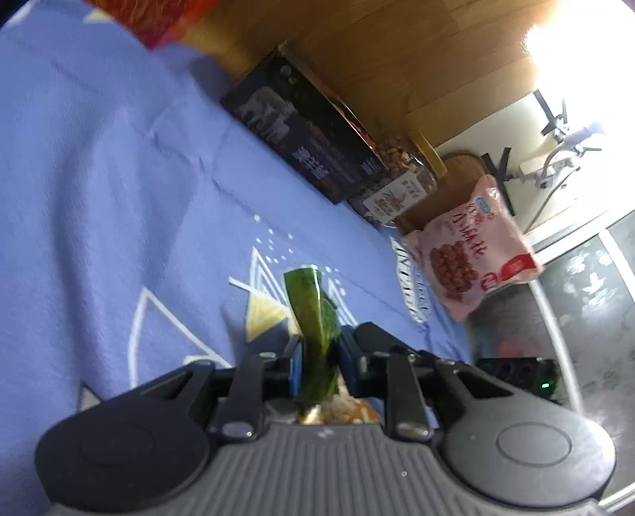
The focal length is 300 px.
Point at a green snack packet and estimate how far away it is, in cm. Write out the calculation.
Position in the image: (314, 310)
Edges: (307, 266), (324, 400)
Size in pixels = √((324 − 307)² + (400 − 266)²) = 135 px
Physical size ≈ 6.7 cm
Depth = focal length × physical size / size in pixels = 300 × 6.7 / 135 = 14.9 cm
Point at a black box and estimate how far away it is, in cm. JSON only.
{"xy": [281, 99], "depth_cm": 25.4}
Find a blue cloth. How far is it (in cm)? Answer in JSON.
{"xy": [153, 228], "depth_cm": 12.8}
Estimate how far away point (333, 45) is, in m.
0.309
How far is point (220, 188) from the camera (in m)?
0.188
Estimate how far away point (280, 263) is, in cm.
20.6
